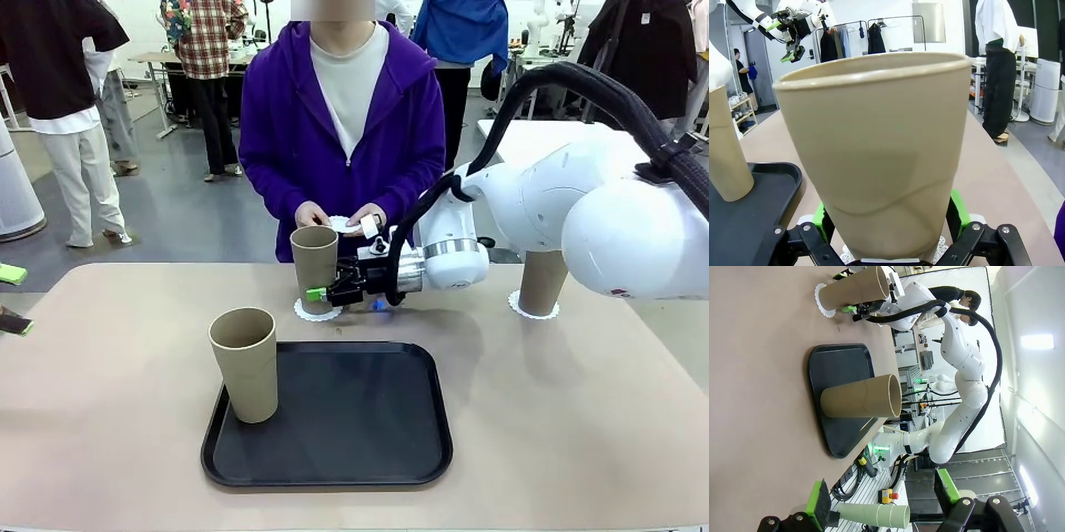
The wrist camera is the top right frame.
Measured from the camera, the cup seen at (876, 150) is 6.3 centimeters away.
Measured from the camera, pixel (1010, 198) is 19.7 centimeters away.
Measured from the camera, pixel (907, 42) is 341.5 centimeters away.
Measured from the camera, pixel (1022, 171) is 143.8 centimeters away.
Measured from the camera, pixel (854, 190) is 7.3 centimeters away.
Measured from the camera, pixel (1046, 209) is 104.3 centimeters away.
